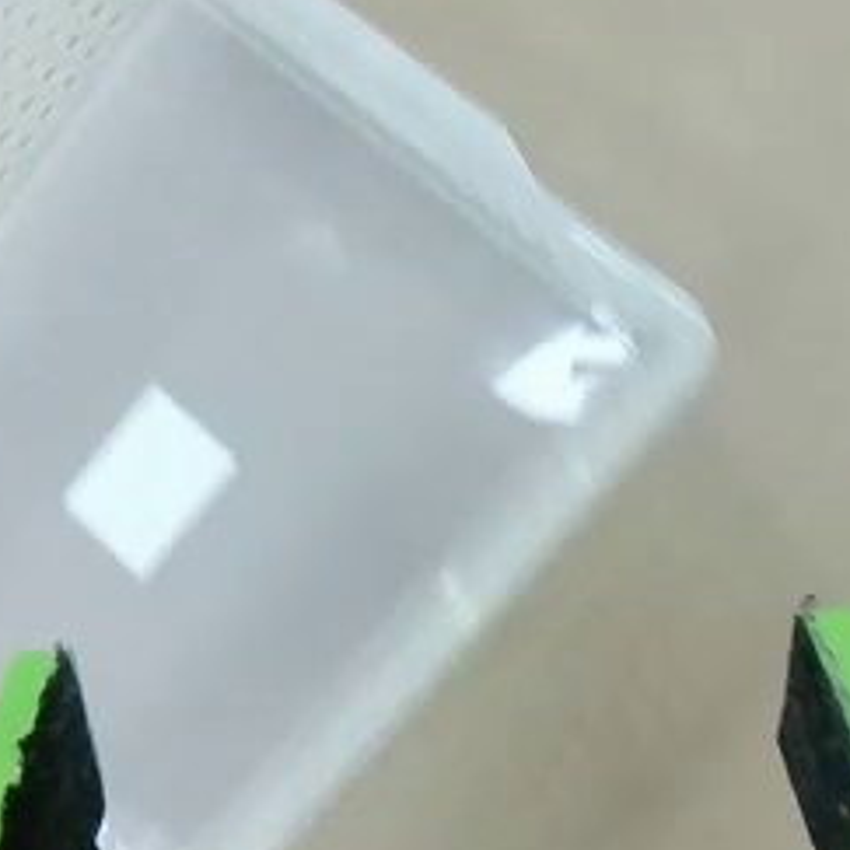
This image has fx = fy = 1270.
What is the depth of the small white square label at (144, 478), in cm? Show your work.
True size ≈ 3.8 cm
Opposite edges: (103, 444), (194, 521)
Size in pixels = √((194 − 103)² + (521 − 444)²) = 119 px
Depth = focal length × true size / size in pixels = 1270 × 3.8 / 119 = 40.6 cm
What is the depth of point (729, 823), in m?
0.35
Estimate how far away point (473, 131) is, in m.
0.30
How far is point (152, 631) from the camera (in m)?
0.39
